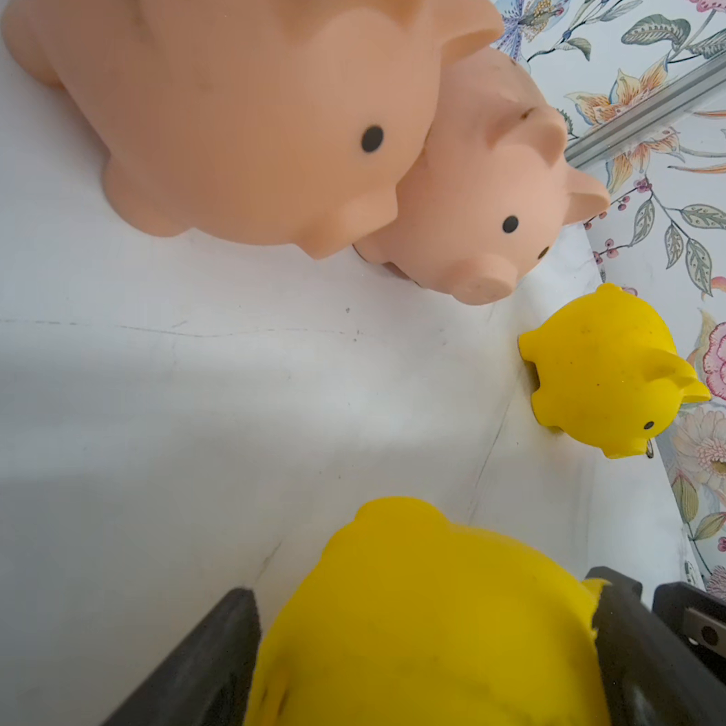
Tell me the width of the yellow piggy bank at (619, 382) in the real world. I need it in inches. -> about 4 inches
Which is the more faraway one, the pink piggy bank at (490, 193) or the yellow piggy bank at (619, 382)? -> the yellow piggy bank
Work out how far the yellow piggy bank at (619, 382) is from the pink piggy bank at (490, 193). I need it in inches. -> about 7 inches
